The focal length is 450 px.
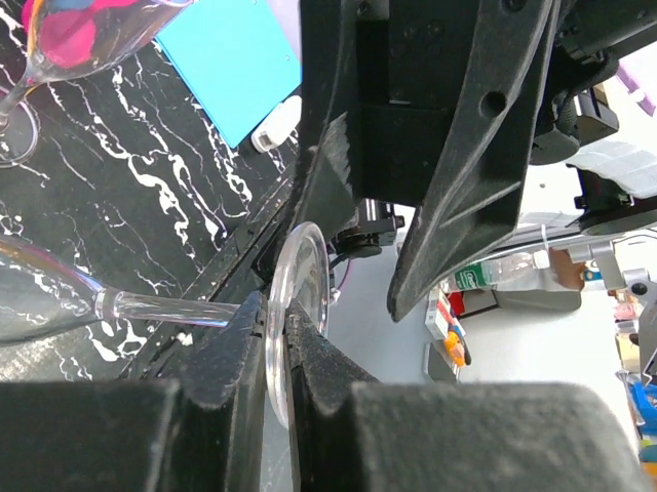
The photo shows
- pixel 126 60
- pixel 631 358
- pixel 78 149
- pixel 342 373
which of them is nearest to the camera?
pixel 342 373

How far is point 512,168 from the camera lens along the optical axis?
18.5 centimetres

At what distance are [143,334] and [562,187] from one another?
17.57 inches

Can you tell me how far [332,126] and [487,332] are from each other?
10.386 ft

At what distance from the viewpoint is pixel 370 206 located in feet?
1.669

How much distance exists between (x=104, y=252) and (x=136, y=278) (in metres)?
0.037

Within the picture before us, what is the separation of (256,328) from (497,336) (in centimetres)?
318.8

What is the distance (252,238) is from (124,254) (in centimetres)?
17.5

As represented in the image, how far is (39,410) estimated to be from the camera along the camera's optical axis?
0.030 m

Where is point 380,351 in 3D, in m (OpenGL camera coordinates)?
(0.082, -0.170, -0.730)

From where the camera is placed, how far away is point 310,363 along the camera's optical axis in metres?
0.088

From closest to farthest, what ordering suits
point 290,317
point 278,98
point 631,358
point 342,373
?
point 342,373 → point 290,317 → point 278,98 → point 631,358

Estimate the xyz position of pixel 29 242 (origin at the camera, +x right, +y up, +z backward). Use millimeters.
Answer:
(-227, 3, -313)

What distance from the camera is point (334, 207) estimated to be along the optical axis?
20.1cm

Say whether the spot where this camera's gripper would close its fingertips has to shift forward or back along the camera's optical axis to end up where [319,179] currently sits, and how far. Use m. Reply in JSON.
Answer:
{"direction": "forward", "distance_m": 0.036}

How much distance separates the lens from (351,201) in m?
0.215

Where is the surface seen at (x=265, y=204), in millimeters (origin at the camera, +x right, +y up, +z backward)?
(-82, 53, -565)

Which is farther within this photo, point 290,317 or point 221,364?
point 290,317

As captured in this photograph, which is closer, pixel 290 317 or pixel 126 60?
pixel 290 317

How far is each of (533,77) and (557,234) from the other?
660 mm

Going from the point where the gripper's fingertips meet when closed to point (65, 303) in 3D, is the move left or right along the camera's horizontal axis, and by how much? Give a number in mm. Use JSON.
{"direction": "left", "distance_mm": 84}

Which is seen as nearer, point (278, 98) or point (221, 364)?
point (221, 364)

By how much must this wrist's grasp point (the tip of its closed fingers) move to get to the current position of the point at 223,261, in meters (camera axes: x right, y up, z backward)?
(-0.098, 0.002, -0.333)

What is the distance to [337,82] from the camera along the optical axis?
0.182m

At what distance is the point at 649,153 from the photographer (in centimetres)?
38.1

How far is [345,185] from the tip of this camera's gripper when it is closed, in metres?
0.079

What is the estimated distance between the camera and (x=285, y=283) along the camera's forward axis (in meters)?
0.138
